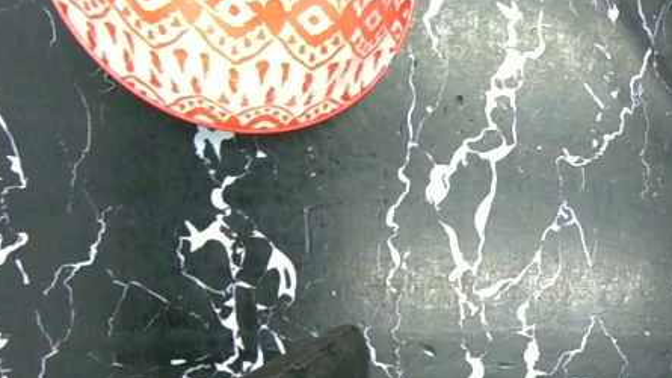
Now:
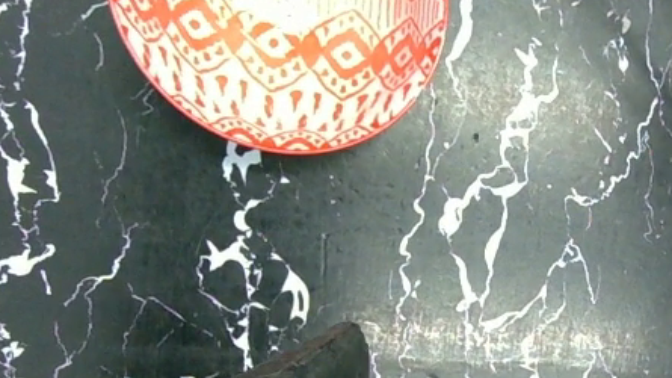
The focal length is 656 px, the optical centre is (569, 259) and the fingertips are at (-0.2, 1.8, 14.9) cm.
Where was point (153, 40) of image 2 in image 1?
[98, 16]
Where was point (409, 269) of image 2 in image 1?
[398, 240]
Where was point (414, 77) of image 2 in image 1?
[385, 43]
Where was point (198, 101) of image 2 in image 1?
[153, 80]
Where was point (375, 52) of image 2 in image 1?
[343, 15]
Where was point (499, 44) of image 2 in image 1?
out of view
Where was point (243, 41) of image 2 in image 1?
[201, 10]
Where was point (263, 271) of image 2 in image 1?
[246, 249]
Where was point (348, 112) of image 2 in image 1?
[318, 83]
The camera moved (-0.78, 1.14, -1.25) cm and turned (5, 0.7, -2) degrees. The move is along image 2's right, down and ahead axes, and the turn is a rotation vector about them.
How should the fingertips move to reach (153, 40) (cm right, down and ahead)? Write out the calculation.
Match in image 1: (98, 16)
Lens distortion: small
With the camera's turn undone = (98, 16) rotated by (-5, -0.7, 2) degrees = (107, 62)
Parallax in x = 107 − 153 = -46 px
Pixels from centre = 107 − 569 = -462 px
Depth = (focal length × move right − pixels from centre × move ahead) / parallax = (656 × (-0.78) − (-462) × (-1.25)) / (-46) = (-511.68 − 577.5) / (-46) = -1089.18 / (-46) = 23.7 cm
Right of the camera ≈ -15.3 cm
Down from the camera ≈ -8.0 cm
From the fingertips = (right, down, depth) − fingertips = (-15.3, -8.0, 23.7) − (-0.2, 1.8, 14.9) = (-15.1, -9.8, 8.8) cm
Between the fingers? no
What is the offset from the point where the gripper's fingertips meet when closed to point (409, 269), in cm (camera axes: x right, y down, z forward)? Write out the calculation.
Match in image 1: (398, 240)
Lens distortion: small
With the camera's turn undone = (398, 240) rotated by (-5, -0.7, 2) degrees = (389, 291)
Parallax in y = 291 − 269 = 22 px
Pixels from centre = 291 − 259 = 32 px
Depth = (focal length × move down − pixels from centre × move ahead) / parallax = (656 × 1.14 − 32 × (-1.25)) / 22 = (747.84 − (-40)) / 22 = 787.84 / 22 = 35.8 cm
Right of the camera = (x − centre x) × depth / focal length = (409 − 569) × 35.8 / 656 = -8.7 cm
Down from the camera = (y − centre y) × depth / focal length = (269 − 259) × 35.8 / 656 = 0.5 cm
From the fingertips = (right, down, depth) − fingertips = (-8.7, 0.5, 35.8) − (-0.2, 1.8, 14.9) = (-8.5, -1.3, 20.9) cm
Between the fingers? no
